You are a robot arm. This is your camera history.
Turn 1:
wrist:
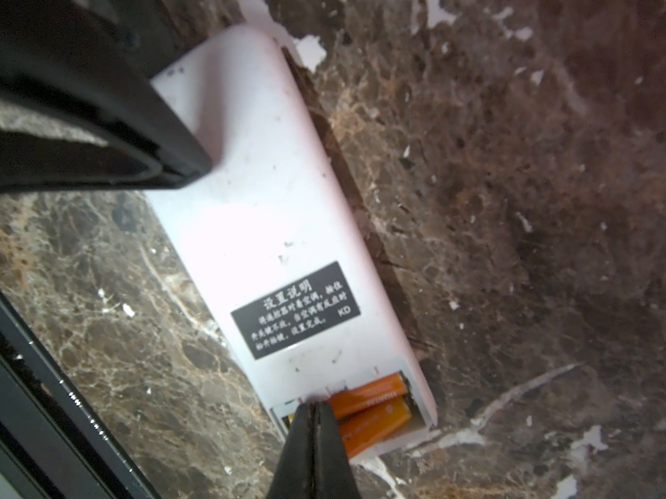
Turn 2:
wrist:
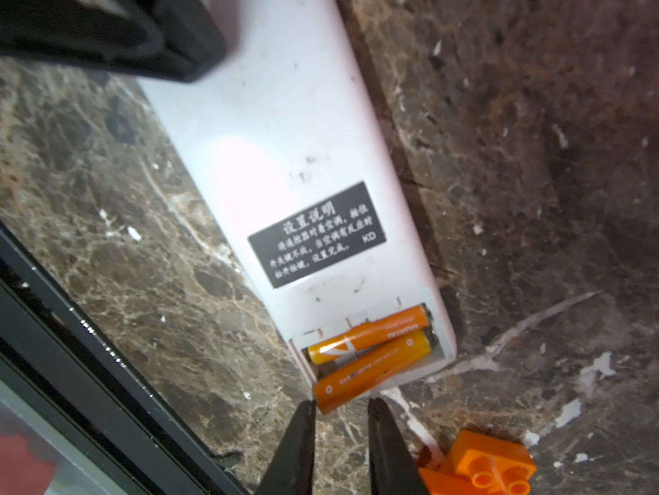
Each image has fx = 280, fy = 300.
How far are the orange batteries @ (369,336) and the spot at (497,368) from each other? 2.5 inches
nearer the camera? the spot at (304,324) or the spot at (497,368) the spot at (304,324)
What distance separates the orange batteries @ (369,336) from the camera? 3.5 inches
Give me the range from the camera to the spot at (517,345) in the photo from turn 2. 4.2 inches
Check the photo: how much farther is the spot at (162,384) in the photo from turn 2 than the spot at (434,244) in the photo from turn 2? 1.2 inches
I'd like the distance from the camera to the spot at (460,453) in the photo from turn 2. 4.6 inches
